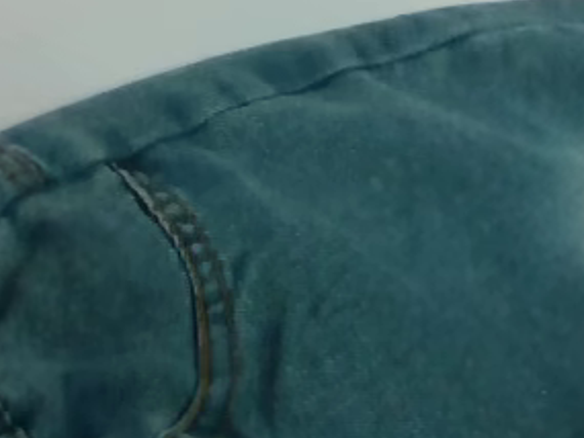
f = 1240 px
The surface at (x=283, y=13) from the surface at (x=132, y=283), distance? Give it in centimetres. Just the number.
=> 13.5
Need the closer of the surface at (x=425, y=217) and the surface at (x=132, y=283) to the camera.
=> surface at (x=132, y=283)
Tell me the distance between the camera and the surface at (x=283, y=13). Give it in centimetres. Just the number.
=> 37.6
